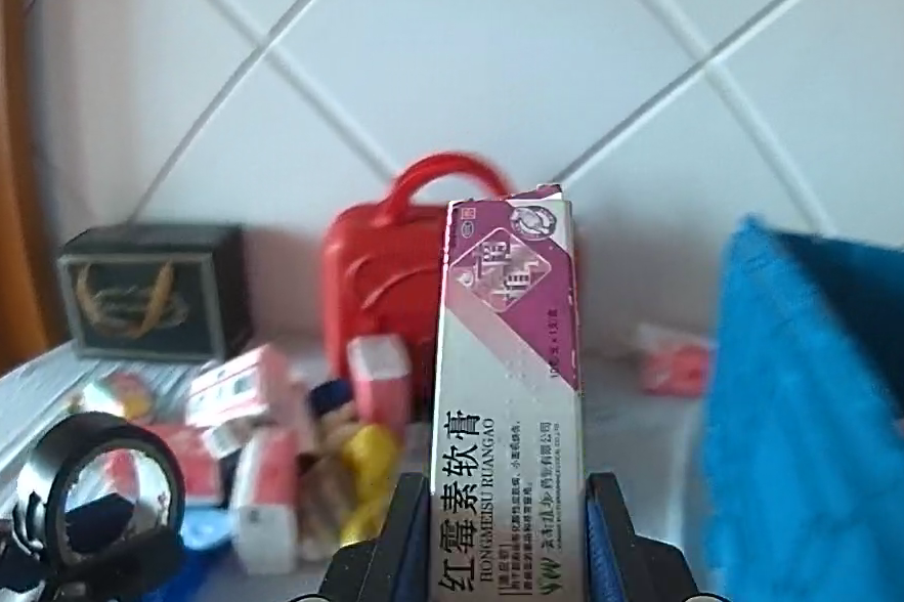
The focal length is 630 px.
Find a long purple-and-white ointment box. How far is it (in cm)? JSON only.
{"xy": [506, 437], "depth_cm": 11.3}
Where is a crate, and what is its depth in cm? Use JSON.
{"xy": [808, 447], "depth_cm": 28.3}
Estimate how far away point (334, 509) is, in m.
0.524
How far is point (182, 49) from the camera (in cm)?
74.8
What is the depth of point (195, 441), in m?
0.548
